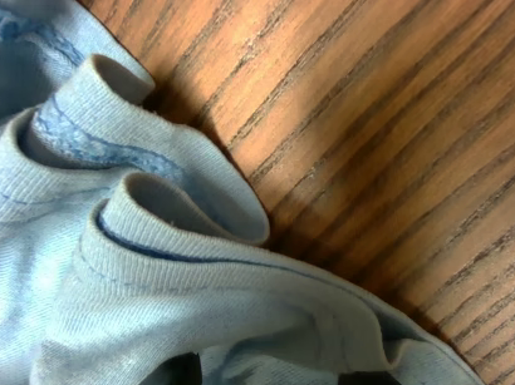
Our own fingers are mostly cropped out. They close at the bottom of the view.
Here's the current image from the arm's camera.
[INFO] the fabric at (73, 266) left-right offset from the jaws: 42 mm to the left
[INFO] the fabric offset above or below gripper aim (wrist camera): 25 mm up
